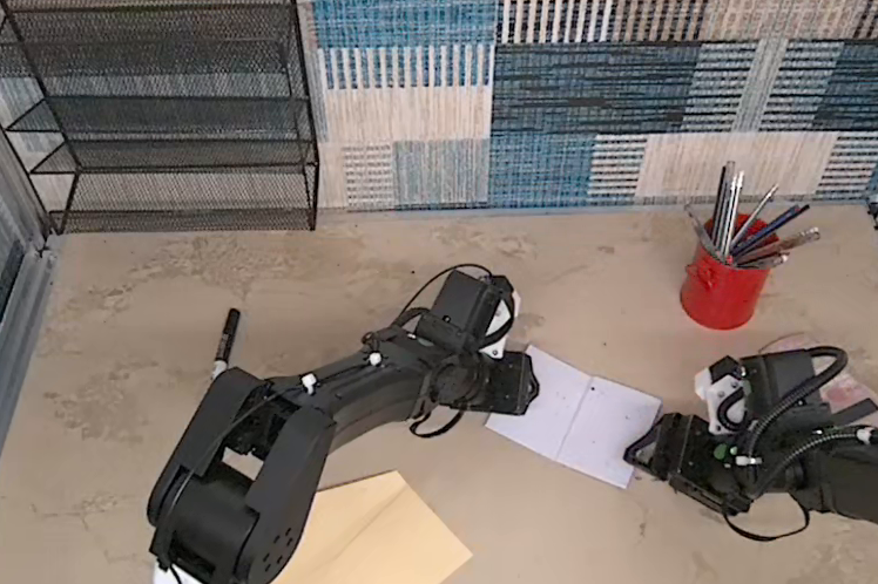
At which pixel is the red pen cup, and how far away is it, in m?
(718, 291), 1.066 m
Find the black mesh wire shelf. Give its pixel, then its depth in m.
(127, 89), 1.109 m
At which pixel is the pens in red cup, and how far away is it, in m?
(745, 235), 1.069 m
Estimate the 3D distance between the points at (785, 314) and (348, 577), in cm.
62.8
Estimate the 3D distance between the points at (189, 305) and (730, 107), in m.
0.742
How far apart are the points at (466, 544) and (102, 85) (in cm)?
70.5
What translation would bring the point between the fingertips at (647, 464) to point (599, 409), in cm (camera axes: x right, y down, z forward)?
-3.8, -5.0, 7.3
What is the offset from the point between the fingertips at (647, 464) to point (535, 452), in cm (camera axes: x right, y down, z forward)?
-11.6, -0.8, 3.7
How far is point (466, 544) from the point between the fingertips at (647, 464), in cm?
21.4
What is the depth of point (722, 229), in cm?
107.0
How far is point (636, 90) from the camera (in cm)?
112.4
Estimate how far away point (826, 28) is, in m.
1.052
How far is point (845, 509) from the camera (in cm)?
67.0
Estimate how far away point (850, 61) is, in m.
1.091
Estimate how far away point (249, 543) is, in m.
0.578
